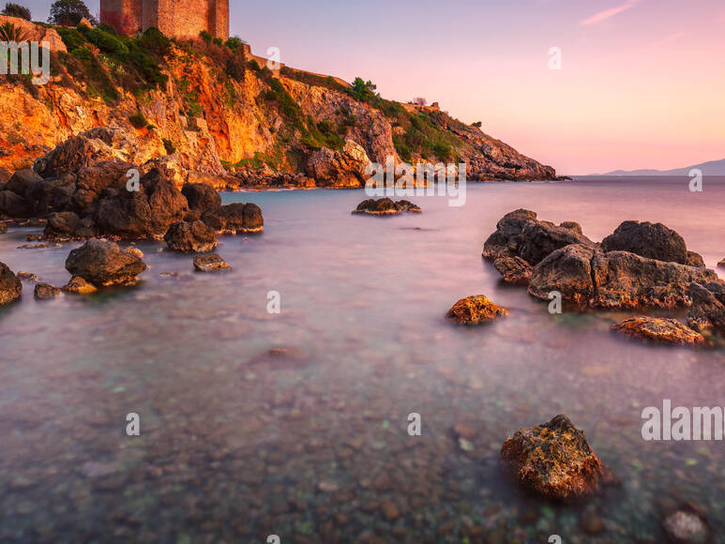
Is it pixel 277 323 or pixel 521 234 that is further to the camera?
pixel 521 234

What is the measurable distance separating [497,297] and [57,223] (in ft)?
51.7

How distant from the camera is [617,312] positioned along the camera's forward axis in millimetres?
8553

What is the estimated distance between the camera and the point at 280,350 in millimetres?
7530

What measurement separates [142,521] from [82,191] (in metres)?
20.0

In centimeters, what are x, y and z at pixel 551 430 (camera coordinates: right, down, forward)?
(172, 140, 421)

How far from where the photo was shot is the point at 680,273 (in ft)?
29.1

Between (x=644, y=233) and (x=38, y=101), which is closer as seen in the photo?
(x=644, y=233)

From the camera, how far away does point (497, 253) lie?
14.2m

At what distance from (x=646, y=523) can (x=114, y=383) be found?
19.4 ft

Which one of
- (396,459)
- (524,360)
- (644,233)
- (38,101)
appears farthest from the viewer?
(38,101)

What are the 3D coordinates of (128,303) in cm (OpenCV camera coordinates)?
(-455, 55, 1008)

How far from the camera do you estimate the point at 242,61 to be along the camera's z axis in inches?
2449

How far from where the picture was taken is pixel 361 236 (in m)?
21.2

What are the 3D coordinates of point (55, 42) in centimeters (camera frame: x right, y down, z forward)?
(-2754, -2112, 4465)

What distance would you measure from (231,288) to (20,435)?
21.4 ft

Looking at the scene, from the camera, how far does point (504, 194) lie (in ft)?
193

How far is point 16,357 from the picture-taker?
7.26 meters

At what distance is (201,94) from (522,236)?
176 feet

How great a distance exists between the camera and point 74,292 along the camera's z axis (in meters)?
10.8

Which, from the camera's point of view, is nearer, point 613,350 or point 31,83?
point 613,350

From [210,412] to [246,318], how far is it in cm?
375

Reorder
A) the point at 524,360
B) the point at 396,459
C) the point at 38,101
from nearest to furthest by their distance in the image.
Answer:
the point at 396,459, the point at 524,360, the point at 38,101
